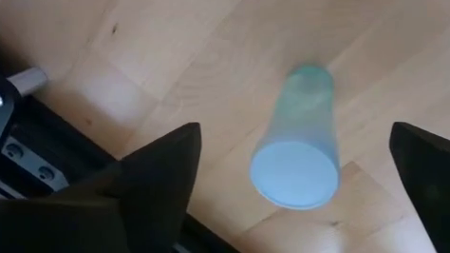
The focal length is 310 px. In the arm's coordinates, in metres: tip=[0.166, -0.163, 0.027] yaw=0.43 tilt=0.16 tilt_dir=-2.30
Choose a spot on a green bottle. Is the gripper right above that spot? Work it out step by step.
Green bottle: at (300, 139)
Spot straight below the gripper: (291, 138)
Offset right in the picture ≈ 0.004 m
Offset up in the picture ≈ 0.014 m
Picture right, in the arm's axes = (cos(yaw), sin(yaw)) = (cos(0.43), sin(0.43)) = (0.909, 0.417)
Picture up, in the arm's axes = (-sin(yaw), cos(yaw)) = (-0.417, 0.909)
Move = offset right * picture right + offset up * picture up = 0.004 * (0.909, 0.417) + 0.014 * (-0.417, 0.909) = (-0.002, 0.014) m
New position = tip + move = (0.166, -0.163) + (-0.002, 0.014) = (0.164, -0.149) m
Length of the move = sqrt((-0.002)^2 + 0.014^2) = 0.014 m
Lined up (within 0.02 m)? 0.014 < 0.02, so yes
